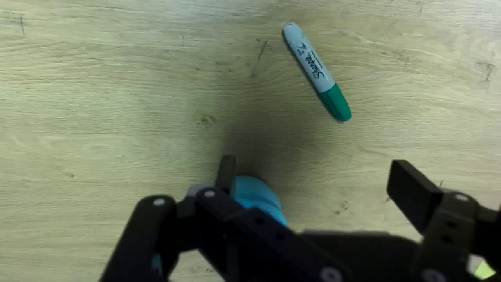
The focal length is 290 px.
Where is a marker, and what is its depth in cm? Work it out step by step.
Pixel: (331, 96)
Edge pixels: (288, 23), (345, 121)
Size in pixels = sqrt((345 - 288)**2 + (121 - 23)**2) = 113 px
Physical size ~ 13.1 cm
Distance = focal length * physical size / size in pixels = 290 * 13.1 / 113 = 33.6 cm
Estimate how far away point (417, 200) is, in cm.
13.1
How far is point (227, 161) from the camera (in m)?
0.148
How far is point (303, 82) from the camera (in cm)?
33.2
